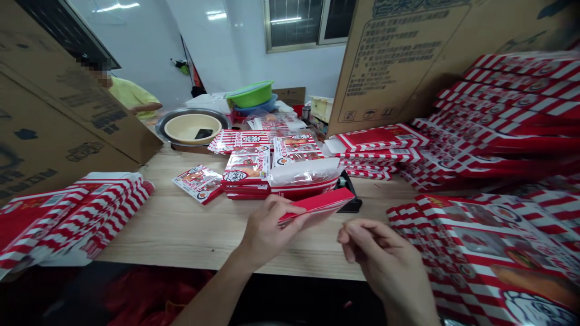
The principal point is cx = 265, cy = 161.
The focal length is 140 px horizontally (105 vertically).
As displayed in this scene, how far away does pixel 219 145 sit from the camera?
61.1cm

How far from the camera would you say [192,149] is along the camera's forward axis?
737 millimetres

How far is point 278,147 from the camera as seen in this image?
43.7 centimetres

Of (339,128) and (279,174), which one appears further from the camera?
(339,128)

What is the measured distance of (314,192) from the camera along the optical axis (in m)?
0.27

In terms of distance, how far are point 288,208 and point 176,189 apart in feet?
1.59

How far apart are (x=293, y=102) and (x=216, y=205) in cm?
203.7

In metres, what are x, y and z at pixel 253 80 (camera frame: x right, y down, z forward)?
(-0.135, -1.185, 1.569)

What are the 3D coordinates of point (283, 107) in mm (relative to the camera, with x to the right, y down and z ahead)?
(113, -459, 913)

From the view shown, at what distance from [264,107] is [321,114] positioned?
0.40 m

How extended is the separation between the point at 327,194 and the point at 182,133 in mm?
762

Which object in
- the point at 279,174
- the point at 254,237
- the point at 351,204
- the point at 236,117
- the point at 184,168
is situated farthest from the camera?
the point at 236,117

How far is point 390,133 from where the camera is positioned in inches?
16.81

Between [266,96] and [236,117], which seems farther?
[236,117]

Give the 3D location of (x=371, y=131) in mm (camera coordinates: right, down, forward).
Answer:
(340, -130, 461)

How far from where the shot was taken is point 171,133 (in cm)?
67.8

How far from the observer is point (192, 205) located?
44.6 cm

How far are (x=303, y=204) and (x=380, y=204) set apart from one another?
12.69 inches

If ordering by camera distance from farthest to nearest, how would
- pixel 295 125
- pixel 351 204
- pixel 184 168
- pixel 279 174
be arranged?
1. pixel 295 125
2. pixel 184 168
3. pixel 351 204
4. pixel 279 174

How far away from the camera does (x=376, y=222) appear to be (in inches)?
6.88

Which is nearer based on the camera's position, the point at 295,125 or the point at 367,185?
the point at 367,185

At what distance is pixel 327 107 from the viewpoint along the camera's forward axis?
1.690ft

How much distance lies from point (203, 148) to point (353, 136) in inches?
26.12
